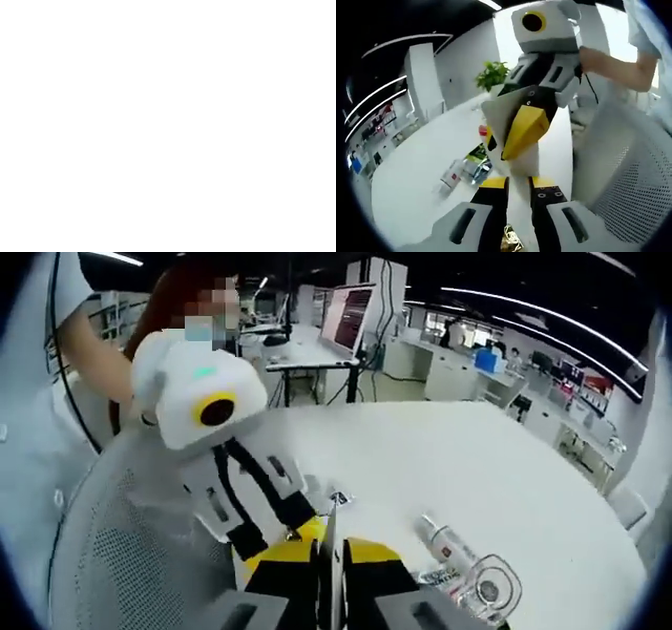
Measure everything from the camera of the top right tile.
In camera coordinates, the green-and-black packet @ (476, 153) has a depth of 32cm.
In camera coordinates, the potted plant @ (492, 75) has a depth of 87cm.
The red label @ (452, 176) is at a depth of 23cm.
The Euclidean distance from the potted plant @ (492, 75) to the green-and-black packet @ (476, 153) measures 77cm.
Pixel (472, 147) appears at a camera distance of 36cm.
